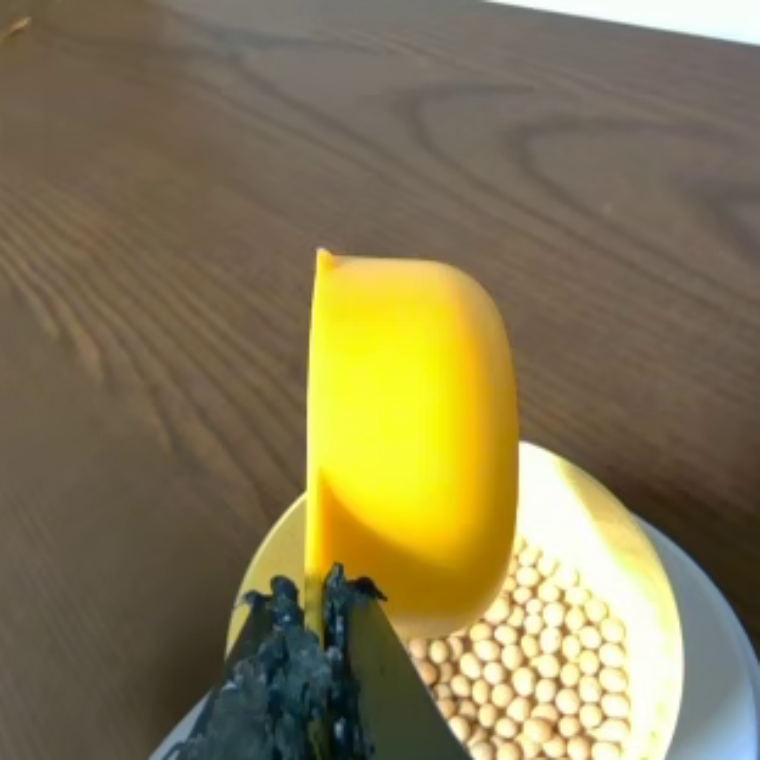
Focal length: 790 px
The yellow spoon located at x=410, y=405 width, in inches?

1.2 in

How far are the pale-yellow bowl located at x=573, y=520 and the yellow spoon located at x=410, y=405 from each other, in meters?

0.133 m

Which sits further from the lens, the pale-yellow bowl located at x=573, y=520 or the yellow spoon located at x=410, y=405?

the pale-yellow bowl

